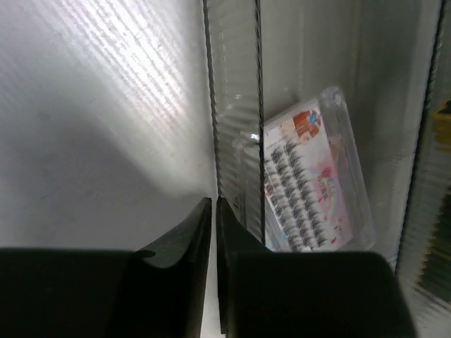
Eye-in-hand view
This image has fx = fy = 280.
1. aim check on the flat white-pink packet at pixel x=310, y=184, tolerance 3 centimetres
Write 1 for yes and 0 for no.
0
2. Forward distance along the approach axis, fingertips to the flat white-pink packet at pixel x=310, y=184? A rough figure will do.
2 centimetres
